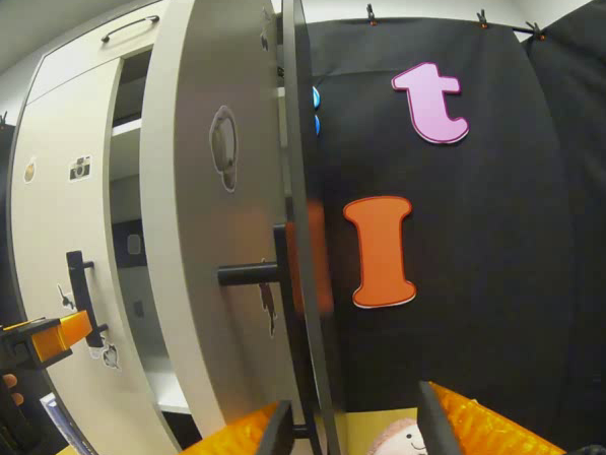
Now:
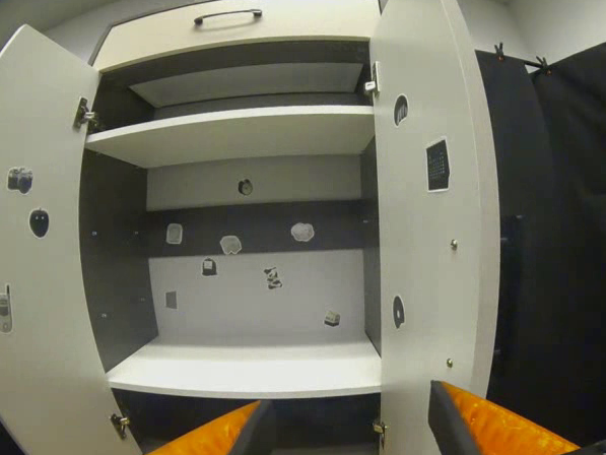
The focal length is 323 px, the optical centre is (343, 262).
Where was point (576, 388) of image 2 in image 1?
[593, 394]
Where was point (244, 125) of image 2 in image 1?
hidden
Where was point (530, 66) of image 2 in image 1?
[520, 32]
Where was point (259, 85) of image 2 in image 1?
hidden
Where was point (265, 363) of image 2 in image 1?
hidden
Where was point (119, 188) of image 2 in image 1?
hidden
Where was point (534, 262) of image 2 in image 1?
[542, 253]
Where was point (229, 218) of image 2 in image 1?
hidden
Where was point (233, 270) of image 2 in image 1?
hidden
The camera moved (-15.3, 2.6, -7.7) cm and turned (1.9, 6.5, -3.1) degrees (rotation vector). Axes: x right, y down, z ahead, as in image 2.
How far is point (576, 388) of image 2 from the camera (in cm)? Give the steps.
In image 1: (593, 394)
Lens distortion: too large to triangulate
Depth by eye ≈ 84.6 cm
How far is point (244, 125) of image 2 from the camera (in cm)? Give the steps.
In image 1: hidden, so can't triangulate
Depth by eye ≈ 44.0 cm
